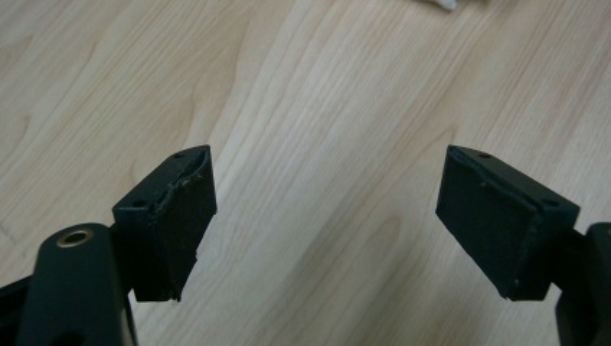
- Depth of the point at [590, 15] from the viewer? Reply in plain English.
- In camera coordinates, the point at [590, 15] has a depth of 5.8 in.
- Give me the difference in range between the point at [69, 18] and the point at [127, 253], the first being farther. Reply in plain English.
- Measured from the camera, the point at [69, 18] sits behind the point at [127, 253] by 6.4 in.
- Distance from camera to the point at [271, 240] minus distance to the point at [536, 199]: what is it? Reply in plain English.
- Seen from the camera, the point at [271, 240] lies further off than the point at [536, 199] by about 2.9 in.
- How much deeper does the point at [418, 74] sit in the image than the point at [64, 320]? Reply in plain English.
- Measured from the camera, the point at [418, 74] sits behind the point at [64, 320] by 4.2 in.
